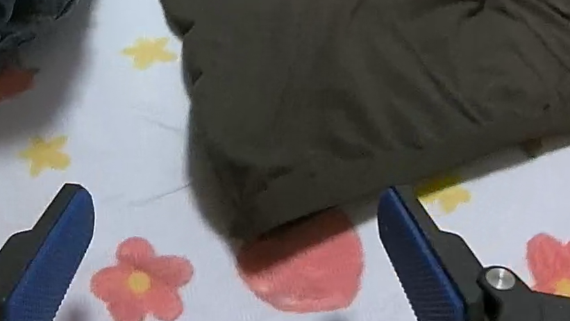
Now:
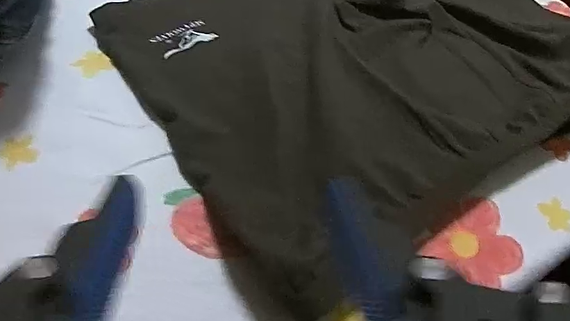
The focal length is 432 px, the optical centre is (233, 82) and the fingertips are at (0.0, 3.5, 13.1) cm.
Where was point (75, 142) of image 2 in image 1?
[117, 149]
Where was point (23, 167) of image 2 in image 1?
[51, 173]
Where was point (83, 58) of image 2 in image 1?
[133, 46]
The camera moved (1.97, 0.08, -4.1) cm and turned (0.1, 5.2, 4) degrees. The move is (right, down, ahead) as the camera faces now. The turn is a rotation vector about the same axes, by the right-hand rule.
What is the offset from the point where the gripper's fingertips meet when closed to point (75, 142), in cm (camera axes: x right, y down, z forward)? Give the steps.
Same point in image 1: (117, 149)
Lens distortion: too large to triangulate
Estimated depth ≈ 20.6 cm
Right of the camera ≈ -8.0 cm
Down from the camera ≈ 3.1 cm
Offset = (right, down, depth) - fingertips = (-8.0, 3.1, 20.6) - (0.0, 3.5, 13.1) = (-8.0, -0.4, 7.5) cm
Between the fingers? no
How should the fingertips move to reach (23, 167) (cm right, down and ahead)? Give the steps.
Same point in image 1: (51, 173)
Lens distortion: large, but it mostly cancels out here
Corrected for the turn = (51, 173) rotated by (-0.1, -5.2, -4) degrees = (10, 192)
Shift in y = 192 - 167 = 25 px
Pixels from centre = 192 - 82 = 110 px
Depth = (focal length · move down - pixels from centre · move ahead) / shift = (432 · 0.08 - 110 · (-4.1)) / 25 = (34.56 - (-451)) / 25 = 485.56 / 25 = 19.4 cm
Right of the camera ≈ -10.4 cm
Down from the camera ≈ 4.2 cm
Offset = (right, down, depth) - fingertips = (-10.4, 4.2, 19.4) - (0.0, 3.5, 13.1) = (-10.4, 0.7, 6.3) cm
Between the fingers? no
